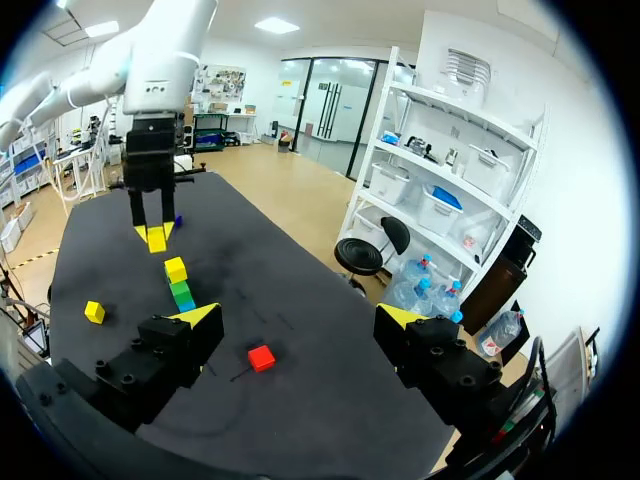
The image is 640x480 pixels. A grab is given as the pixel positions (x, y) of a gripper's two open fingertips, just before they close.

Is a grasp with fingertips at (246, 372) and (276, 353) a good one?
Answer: Yes

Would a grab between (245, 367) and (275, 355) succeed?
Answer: Yes

